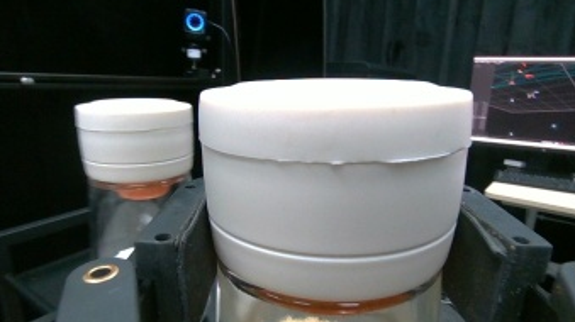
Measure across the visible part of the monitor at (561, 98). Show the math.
Actual span ≈ 35.3 cm
Endpoints: (561, 56), (561, 149)
Span in pixels = 149 − 56 = 93 px
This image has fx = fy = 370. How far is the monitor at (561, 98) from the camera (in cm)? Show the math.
Depth = focal length × actual span / span in pixels = 370 × 35.3 / 93 = 140.4 cm
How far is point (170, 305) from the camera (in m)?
0.068
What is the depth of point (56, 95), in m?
0.898
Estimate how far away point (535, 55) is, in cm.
151.4
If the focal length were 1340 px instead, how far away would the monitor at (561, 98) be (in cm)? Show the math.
Depth = focal length × actual span / span in pixels = 1340 × 35.3 / 93 = 508.6 cm
